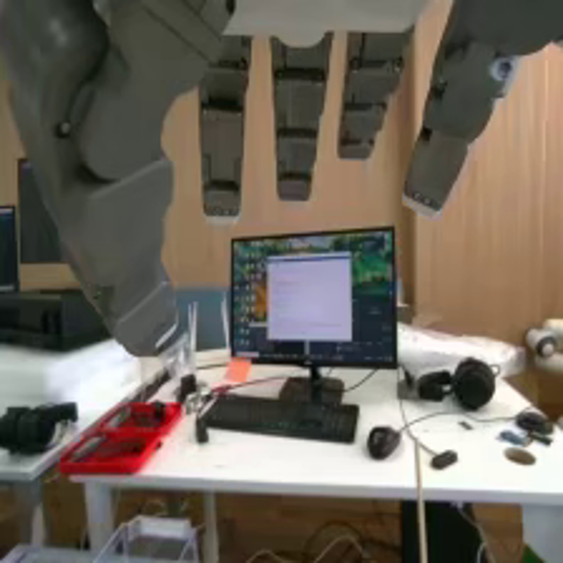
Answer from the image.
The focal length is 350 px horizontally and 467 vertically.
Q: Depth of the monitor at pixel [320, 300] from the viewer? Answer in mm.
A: 1069
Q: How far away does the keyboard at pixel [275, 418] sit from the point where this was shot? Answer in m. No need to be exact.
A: 0.95
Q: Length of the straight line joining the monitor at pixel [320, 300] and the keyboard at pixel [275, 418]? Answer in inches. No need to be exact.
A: 12
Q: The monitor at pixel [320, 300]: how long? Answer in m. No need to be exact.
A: 0.52
